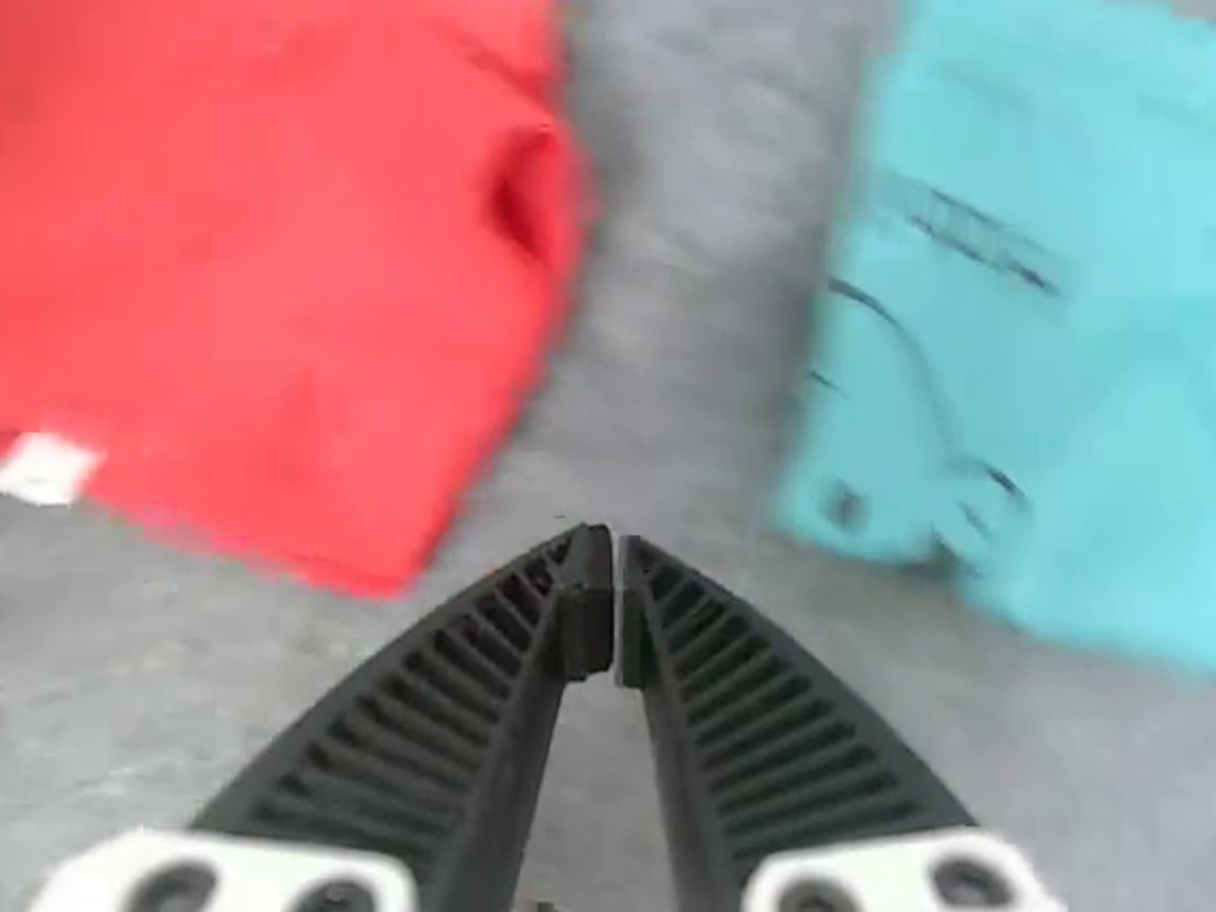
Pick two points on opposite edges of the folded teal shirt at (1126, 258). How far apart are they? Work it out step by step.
Actual span ≈ 16.6 cm
Edges: (1040, 636), (1181, 19)
Span in pixels = √((1181 − 1040)² + (636 − 19)²) = 633 px
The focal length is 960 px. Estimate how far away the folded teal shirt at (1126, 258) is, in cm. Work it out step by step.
Depth = focal length × actual span ÷ span in pixels = 960 × 16.6 ÷ 633 = 25.2 cm
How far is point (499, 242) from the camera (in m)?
0.244
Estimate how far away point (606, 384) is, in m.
0.272
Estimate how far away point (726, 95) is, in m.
0.280
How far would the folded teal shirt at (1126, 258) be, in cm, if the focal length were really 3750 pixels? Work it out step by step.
Depth = focal length × actual span ÷ span in pixels = 3750 × 16.6 ÷ 633 = 98.3 cm
